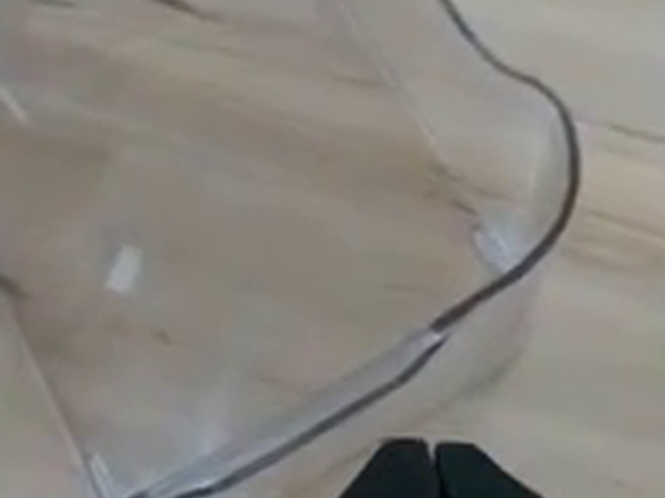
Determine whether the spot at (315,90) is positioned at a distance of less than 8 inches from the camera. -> No
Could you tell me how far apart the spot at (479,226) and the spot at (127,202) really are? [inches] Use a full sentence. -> The segment joining the spot at (479,226) and the spot at (127,202) has a length of 4.7 inches.
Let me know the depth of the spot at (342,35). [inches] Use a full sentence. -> From where the picture was taken, the spot at (342,35) is about 15.2 inches away.
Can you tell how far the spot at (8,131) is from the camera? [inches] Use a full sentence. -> The spot at (8,131) has a depth from the camera of 15.6 inches.
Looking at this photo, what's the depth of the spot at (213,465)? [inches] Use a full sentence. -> The z-distance from the camera to the spot at (213,465) is 13.3 inches.
